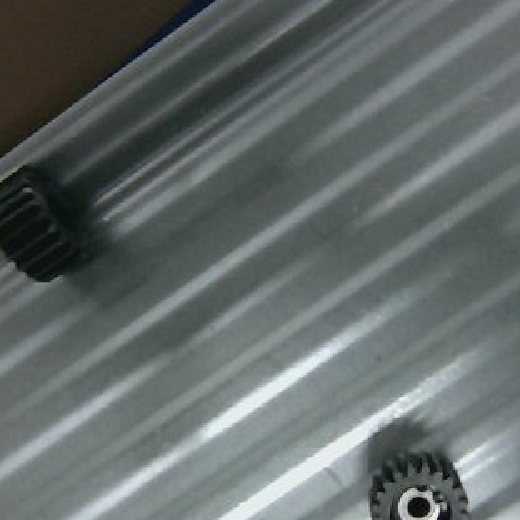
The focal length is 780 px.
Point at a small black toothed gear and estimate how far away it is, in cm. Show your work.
Position in the image: (420, 515)
Edges: (370, 503), (467, 503)
Size in the image = 467 - 370 = 97 px
Physical size ~ 2.1 cm
Distance = focal length * physical size / size in the image = 780 * 2.1 / 97 = 16.9 cm
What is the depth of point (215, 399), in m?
0.18
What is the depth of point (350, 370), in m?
0.18
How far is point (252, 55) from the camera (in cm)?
17.4
